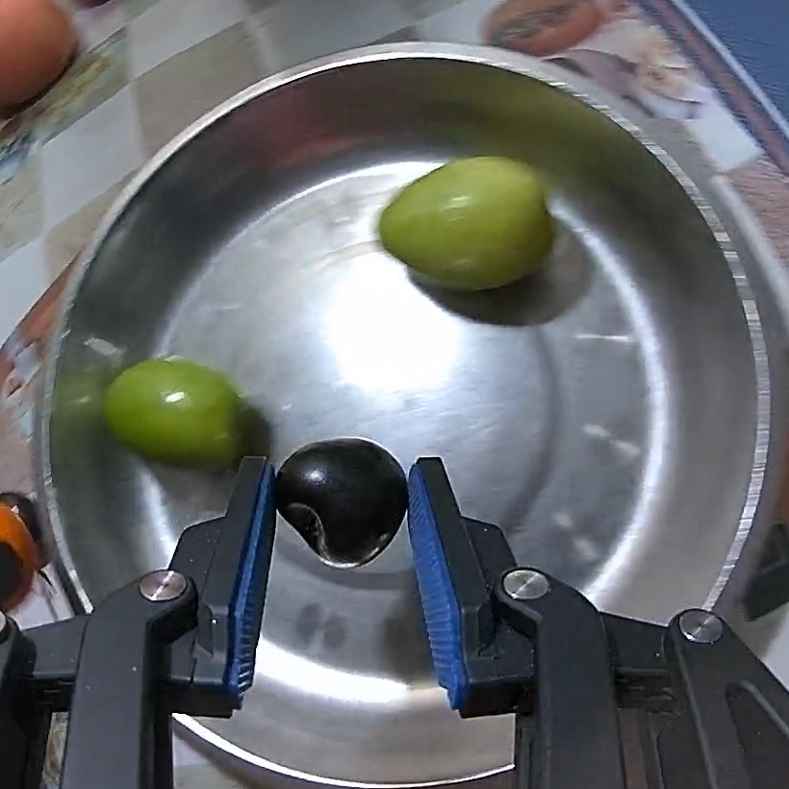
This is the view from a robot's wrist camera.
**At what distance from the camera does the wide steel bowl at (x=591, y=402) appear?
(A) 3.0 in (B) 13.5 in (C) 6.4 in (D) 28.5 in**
(C)

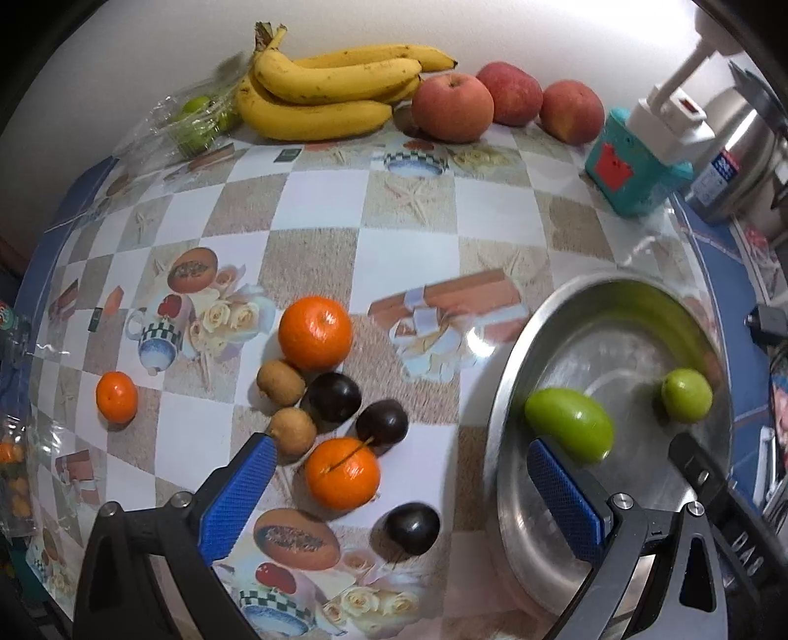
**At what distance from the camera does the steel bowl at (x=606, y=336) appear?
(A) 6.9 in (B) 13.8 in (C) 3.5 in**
(A)

